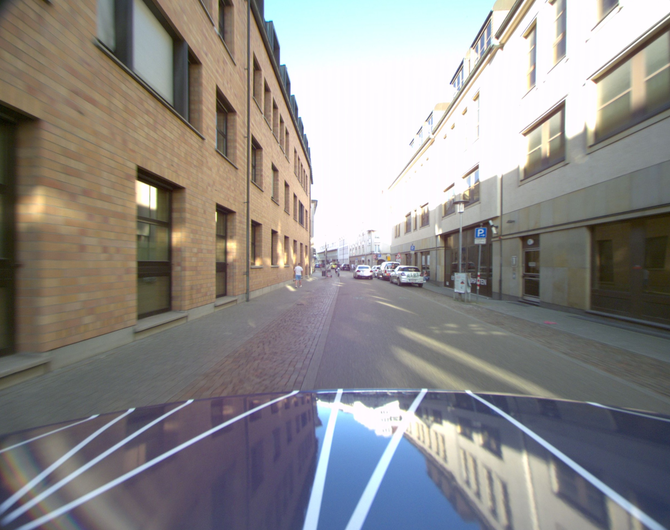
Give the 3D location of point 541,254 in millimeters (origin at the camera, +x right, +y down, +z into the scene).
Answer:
(7633, -390, 9035)

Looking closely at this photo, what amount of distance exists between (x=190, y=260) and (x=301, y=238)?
1675 centimetres

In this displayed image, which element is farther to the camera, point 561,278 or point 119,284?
point 561,278

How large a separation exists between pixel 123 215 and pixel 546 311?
12.6 m

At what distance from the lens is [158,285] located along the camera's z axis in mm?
6417

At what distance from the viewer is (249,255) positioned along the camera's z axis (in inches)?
422

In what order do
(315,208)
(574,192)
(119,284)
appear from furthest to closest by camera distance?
(315,208), (574,192), (119,284)

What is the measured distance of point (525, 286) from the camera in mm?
10134

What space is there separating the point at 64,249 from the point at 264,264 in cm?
902

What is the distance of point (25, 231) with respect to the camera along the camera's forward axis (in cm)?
339

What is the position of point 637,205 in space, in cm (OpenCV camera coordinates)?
(741, -145, 592)

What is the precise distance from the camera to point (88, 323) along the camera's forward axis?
4.09 metres

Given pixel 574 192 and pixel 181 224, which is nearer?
pixel 181 224

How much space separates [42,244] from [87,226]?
2.19ft

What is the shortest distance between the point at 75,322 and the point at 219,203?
5175 mm

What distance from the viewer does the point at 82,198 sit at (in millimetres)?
4017

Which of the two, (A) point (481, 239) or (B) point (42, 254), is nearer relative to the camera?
(B) point (42, 254)

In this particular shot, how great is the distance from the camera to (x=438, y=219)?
64.0 ft

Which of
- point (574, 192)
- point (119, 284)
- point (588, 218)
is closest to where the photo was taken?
point (119, 284)

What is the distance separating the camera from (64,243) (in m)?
3.75

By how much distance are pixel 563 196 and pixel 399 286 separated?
34.9 feet

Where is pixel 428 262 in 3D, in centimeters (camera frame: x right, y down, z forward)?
(841, -20, 2212)

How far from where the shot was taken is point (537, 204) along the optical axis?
30.6 ft
